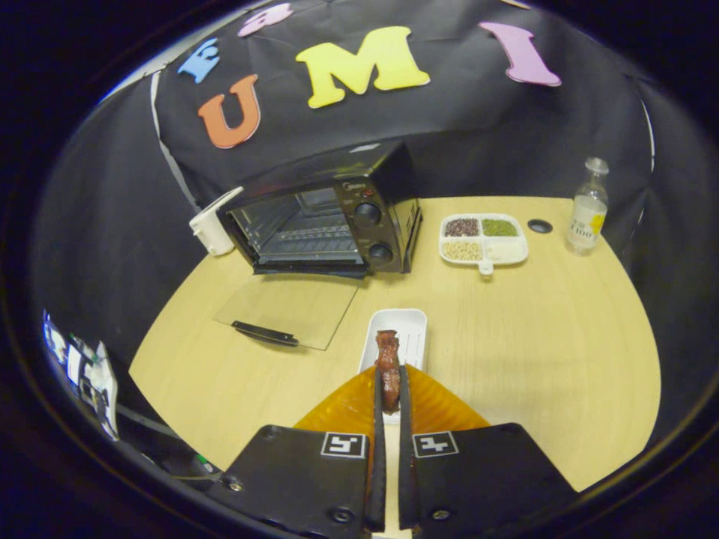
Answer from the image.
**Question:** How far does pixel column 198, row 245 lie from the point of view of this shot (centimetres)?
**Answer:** 99.2 cm

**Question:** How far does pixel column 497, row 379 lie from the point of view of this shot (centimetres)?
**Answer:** 21.1 cm

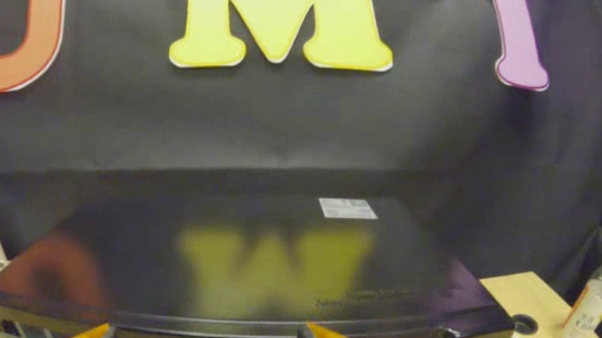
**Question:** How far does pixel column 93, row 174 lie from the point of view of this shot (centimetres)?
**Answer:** 47.9 cm

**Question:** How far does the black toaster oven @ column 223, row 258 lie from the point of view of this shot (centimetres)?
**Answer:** 22.1 cm

